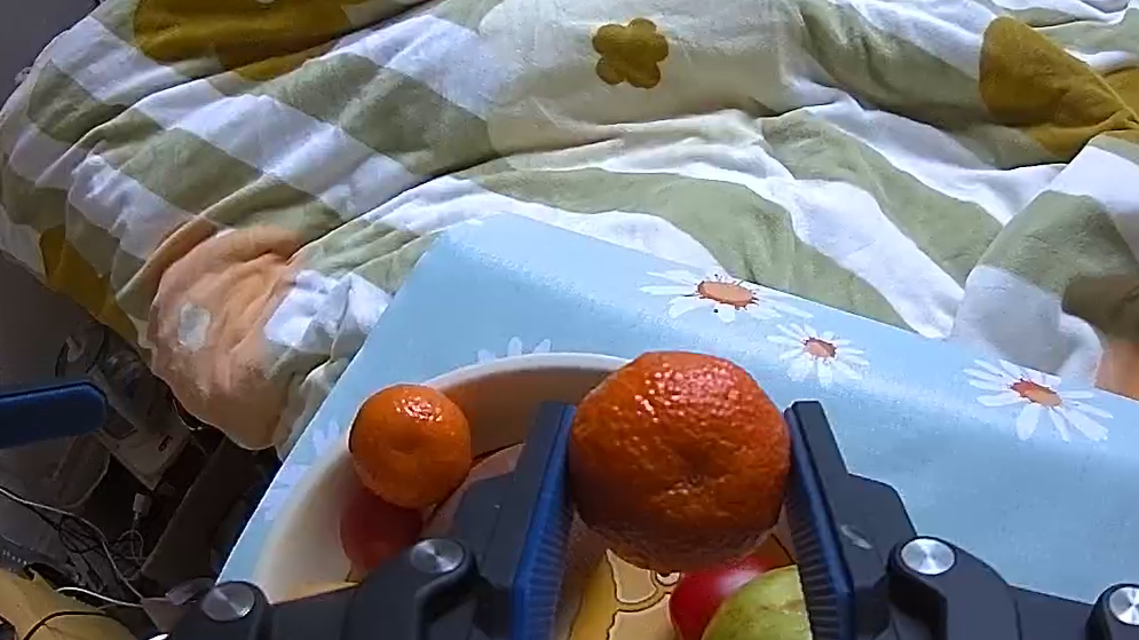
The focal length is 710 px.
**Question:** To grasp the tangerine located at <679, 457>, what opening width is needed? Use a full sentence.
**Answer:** Edge to edge, the tangerine located at <679, 457> spans 3.4 cm.

